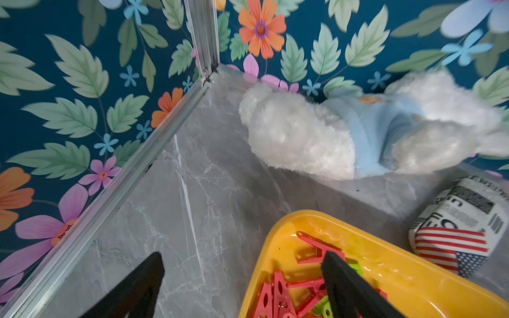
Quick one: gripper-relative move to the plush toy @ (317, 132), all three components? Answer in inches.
Right: 2.8 inches, then up: 1.2 inches, then forward: 4.3 inches
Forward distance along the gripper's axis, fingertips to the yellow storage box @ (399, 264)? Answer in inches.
2.3 inches
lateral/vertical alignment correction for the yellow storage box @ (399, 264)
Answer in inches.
Right: 6.4 inches, then down: 3.5 inches
